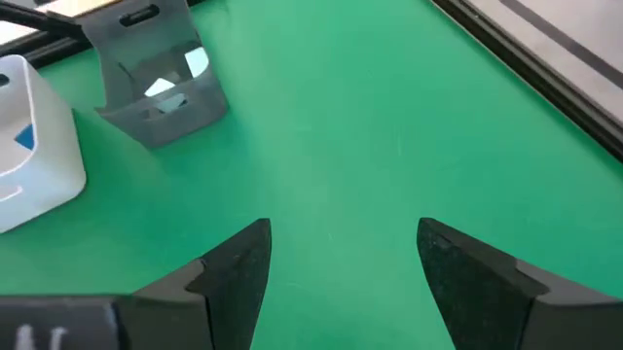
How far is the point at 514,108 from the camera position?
0.36m

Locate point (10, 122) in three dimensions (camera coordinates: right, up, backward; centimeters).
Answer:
(-42.2, 7.7, -43.3)

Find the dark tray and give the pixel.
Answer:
[160,83]

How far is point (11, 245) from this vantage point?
0.36 metres

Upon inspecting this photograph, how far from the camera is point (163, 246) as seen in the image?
1.102 feet

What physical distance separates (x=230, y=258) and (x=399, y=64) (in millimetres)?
402

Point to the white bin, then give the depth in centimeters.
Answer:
(35, 155), 30.9 centimeters

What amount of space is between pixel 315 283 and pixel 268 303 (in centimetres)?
4.9

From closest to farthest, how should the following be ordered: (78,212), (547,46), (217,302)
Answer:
(217,302) < (78,212) < (547,46)

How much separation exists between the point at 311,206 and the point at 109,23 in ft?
1.21

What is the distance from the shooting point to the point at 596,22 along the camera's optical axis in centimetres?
151.0

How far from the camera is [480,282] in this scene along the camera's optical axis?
7.1cm

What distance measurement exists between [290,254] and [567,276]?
0.25 metres

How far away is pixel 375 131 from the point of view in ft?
1.21

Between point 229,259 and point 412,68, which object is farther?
point 412,68

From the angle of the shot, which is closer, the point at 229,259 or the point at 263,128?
the point at 229,259

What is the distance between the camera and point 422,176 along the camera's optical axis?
0.34m

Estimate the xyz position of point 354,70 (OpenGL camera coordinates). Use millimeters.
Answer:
(56, 142, -417)

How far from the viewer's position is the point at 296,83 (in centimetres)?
42.0
